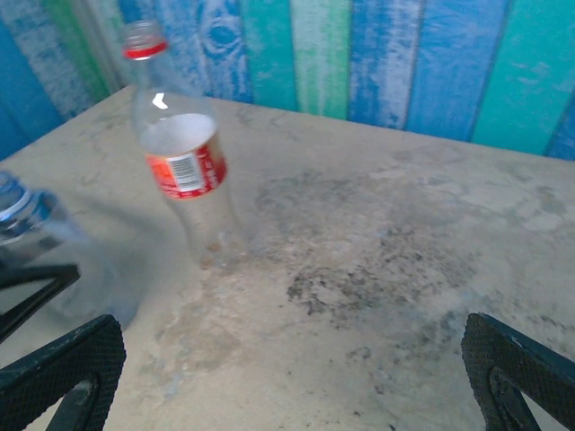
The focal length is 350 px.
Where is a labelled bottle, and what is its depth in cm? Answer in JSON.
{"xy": [174, 123], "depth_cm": 25.6}
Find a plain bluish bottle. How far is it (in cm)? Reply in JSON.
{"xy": [40, 233], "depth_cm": 24.9}
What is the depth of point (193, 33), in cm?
63.7
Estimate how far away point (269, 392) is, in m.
0.289
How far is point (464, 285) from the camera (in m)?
0.339
